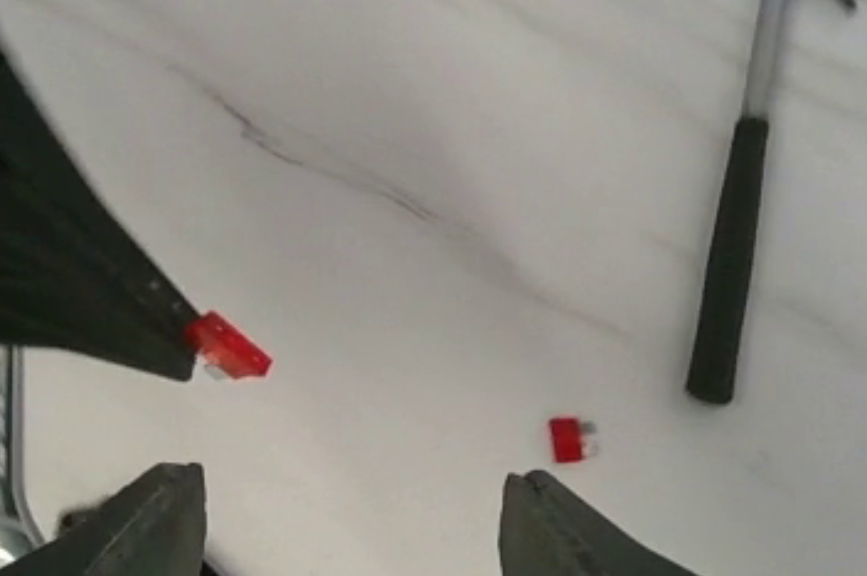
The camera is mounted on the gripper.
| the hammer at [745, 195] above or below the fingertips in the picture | Above. |
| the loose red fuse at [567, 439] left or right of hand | Right. |
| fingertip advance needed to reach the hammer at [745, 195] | 9.7 in. |
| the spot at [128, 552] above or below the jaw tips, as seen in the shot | Below. |
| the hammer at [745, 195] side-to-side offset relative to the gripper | Right by 6.6 in. |
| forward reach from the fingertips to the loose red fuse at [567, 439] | 6.0 in. |
